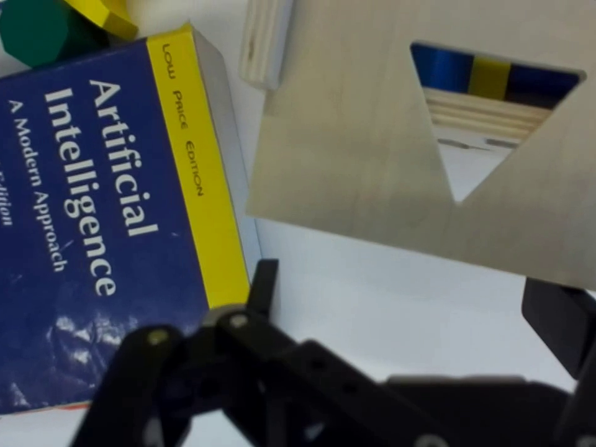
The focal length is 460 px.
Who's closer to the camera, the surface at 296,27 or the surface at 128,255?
The surface at 296,27
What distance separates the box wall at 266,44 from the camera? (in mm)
128 millimeters
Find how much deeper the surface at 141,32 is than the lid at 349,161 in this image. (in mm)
137 millimeters
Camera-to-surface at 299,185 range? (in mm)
139 millimeters
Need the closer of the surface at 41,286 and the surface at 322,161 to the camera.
The surface at 322,161
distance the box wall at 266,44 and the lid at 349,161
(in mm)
41 millimeters
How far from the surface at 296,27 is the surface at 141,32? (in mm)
178 millimeters
